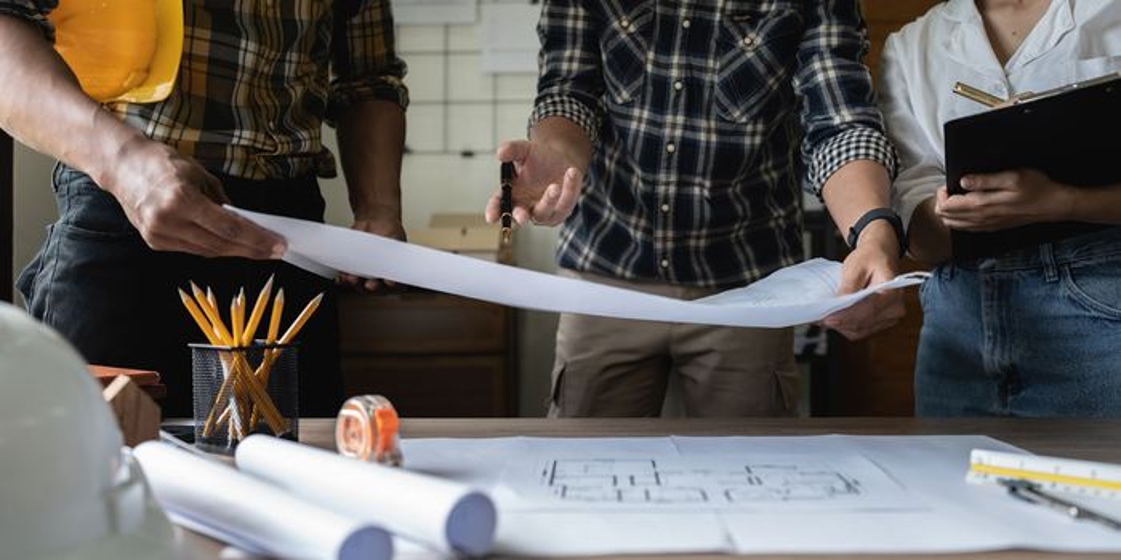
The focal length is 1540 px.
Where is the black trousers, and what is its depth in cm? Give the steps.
Pixel: (146, 282)
Opposite edges: (31, 263), (335, 324)
Apparent size = √((335 - 31)² + (324 - 263)²) = 310 px
Physical size ≈ 34.9 cm
Distance = focal length · physical size / apparent size = 1540 · 34.9 / 310 = 173.4 cm
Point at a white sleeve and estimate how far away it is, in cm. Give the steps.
Pixel: (908, 130)
Opposite edges: (894, 34), (908, 226)
Apparent size = √((908 - 894)² + (226 - 34)²) = 193 px
Physical size ≈ 24.8 cm
Distance = focal length · physical size / apparent size = 1540 · 24.8 / 193 = 197.9 cm
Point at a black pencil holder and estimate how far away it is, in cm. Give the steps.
Pixel: (244, 394)
Opposite edges: (194, 413), (297, 373)
Apparent size = √((297 - 194)² + (413 - 373)²) = 110 px
Physical size ≈ 10.0 cm
Distance = focal length · physical size / apparent size = 1540 · 10.0 / 110 = 140.0 cm
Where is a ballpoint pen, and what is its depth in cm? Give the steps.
Pixel: (1056, 503)
Opposite edges: (1001, 480), (1120, 527)
Apparent size = √((1120 - 1001)² + (527 - 480)²) = 128 px
Physical size ≈ 10.2 cm
Distance = focal length · physical size / apparent size = 1540 · 10.2 / 128 = 122.7 cm
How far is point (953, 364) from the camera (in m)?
1.899
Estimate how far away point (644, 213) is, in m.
2.090
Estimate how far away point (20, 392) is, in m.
0.927
